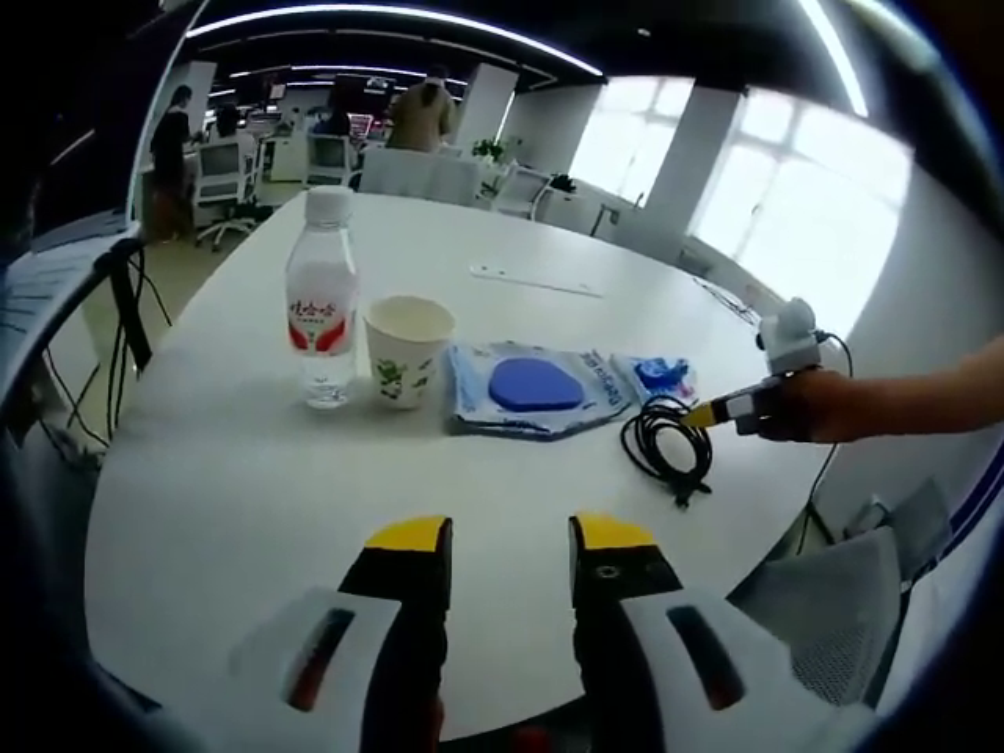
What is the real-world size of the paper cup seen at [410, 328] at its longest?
93 mm
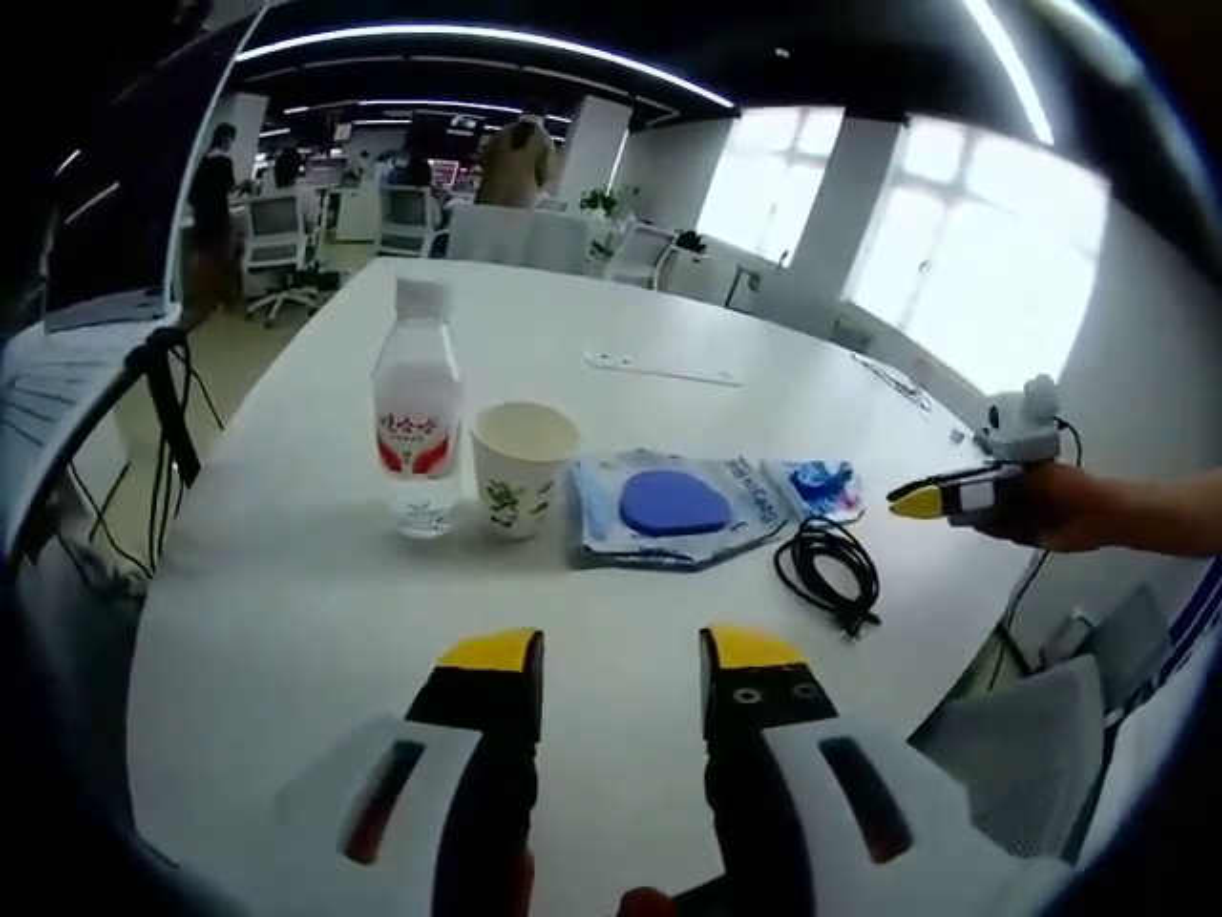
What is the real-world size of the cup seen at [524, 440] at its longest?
91 mm
